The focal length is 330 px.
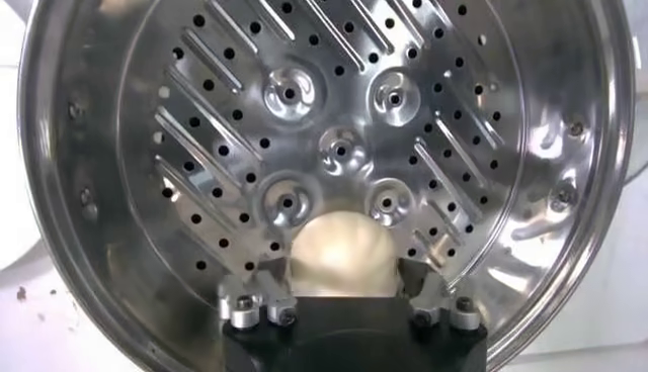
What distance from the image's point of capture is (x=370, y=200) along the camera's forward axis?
236mm

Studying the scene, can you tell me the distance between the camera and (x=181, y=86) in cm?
20.0

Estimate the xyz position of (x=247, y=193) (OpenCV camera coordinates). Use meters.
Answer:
(-0.053, 0.004, 0.219)

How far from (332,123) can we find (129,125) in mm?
135

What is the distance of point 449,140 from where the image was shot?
23.8 cm

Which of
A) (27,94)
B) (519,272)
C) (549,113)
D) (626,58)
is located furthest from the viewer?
(519,272)

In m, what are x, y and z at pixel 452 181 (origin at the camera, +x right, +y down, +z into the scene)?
(0.091, -0.004, 0.243)

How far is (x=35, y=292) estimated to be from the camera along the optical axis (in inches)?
13.75

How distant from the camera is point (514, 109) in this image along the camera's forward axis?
0.769 ft

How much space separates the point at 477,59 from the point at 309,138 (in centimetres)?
13.0

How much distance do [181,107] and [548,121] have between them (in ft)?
0.778

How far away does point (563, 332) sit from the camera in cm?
48.8

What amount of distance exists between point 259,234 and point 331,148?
3.37 inches

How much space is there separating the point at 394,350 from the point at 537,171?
0.172 m

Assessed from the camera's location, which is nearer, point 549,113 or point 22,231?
point 549,113

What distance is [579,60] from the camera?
19.5cm

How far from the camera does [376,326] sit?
0.477 feet

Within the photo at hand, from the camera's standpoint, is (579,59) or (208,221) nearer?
(579,59)

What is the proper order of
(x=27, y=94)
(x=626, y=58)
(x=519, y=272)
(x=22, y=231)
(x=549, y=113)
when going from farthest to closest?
(x=22, y=231)
(x=519, y=272)
(x=549, y=113)
(x=626, y=58)
(x=27, y=94)

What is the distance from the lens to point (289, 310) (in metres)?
0.146

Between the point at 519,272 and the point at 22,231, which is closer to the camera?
the point at 519,272

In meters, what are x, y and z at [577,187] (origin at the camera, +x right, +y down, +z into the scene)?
(0.154, 0.000, 0.203)

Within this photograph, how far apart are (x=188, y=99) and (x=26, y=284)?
1.031 ft
